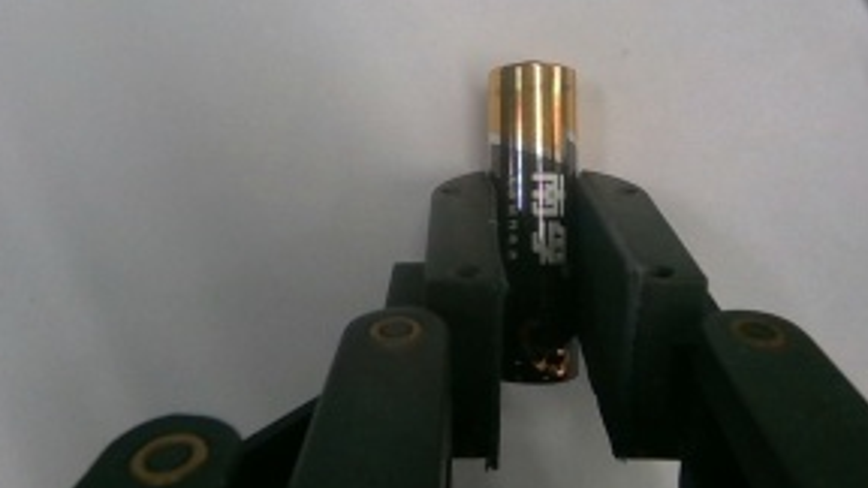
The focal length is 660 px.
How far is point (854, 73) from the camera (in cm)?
11.2
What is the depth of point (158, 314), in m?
0.112
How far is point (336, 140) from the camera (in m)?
0.113
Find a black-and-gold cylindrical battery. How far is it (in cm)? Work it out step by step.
Location: (531, 85)
Endpoints: (531, 61), (534, 380)
Size in the image = sqrt((534 - 531)^2 + (380 - 61)^2) = 319 px
Real size ≈ 4.3 cm
Depth = focal length * real size / size in the image = 660 * 4.3 / 319 = 8.9 cm
